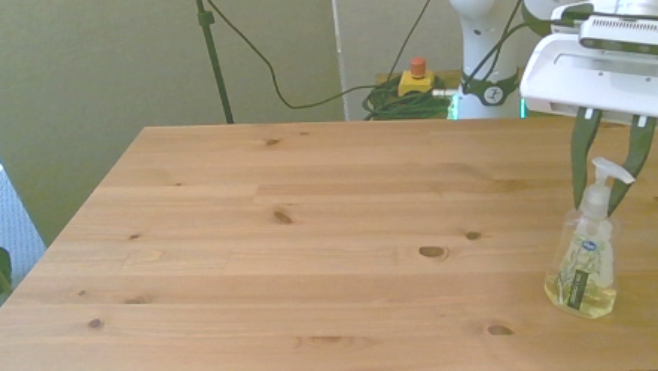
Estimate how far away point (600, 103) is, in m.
0.569
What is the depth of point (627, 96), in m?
0.561
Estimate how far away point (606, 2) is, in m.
0.585
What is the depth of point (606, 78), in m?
0.576
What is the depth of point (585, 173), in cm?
55.5
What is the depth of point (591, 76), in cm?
58.2
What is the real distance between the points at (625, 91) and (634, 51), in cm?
4.3
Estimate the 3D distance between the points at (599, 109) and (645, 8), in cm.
10.4
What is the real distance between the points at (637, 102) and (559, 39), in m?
0.105
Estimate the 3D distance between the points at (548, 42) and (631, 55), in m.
0.083
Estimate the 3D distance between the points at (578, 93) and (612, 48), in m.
0.054
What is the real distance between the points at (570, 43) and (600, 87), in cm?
5.7
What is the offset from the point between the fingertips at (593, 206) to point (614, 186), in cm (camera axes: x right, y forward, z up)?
1.5, -1.2, 1.9
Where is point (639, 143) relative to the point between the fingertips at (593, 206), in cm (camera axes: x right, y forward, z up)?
4.1, -0.6, 5.9
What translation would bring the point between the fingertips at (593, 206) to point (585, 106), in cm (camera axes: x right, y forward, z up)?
0.2, 2.7, 9.7
